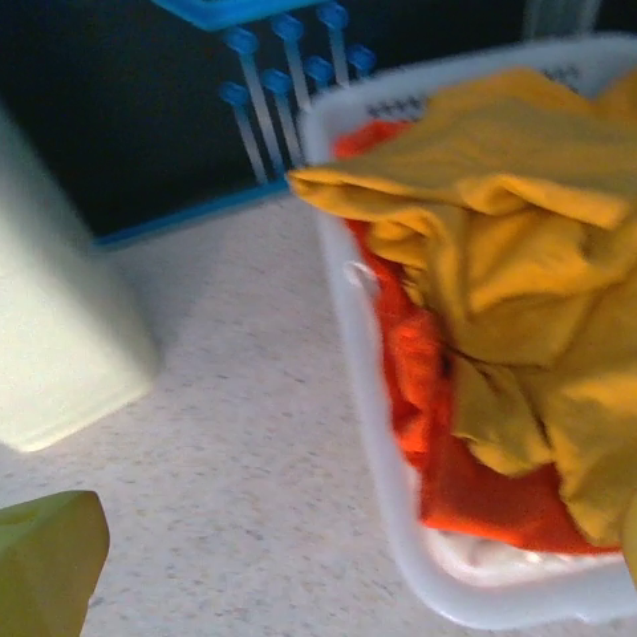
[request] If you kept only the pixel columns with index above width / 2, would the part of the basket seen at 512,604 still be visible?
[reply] yes
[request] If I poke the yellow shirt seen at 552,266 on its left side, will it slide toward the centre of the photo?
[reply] no
